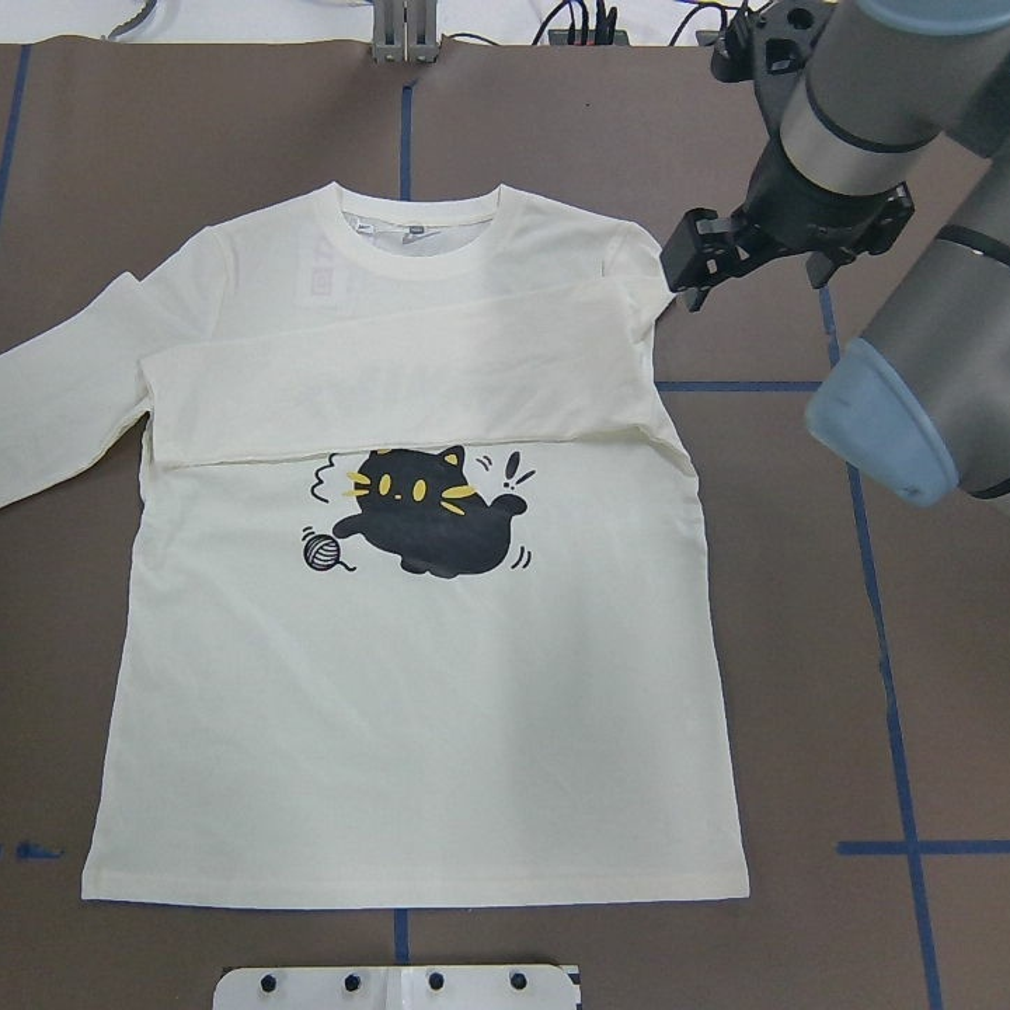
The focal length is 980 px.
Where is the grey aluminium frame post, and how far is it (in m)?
(406, 32), 0.989 m
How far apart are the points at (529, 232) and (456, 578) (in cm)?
35.8
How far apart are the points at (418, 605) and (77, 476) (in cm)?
32.2
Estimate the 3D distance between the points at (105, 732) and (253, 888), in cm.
17.2
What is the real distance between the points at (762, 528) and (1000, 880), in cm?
32.5
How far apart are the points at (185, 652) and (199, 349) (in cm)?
27.7
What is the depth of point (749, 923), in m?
0.74
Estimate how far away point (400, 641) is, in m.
0.81
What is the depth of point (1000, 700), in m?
0.80
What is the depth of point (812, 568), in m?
0.84
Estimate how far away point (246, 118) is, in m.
1.01
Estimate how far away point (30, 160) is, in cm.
98.0
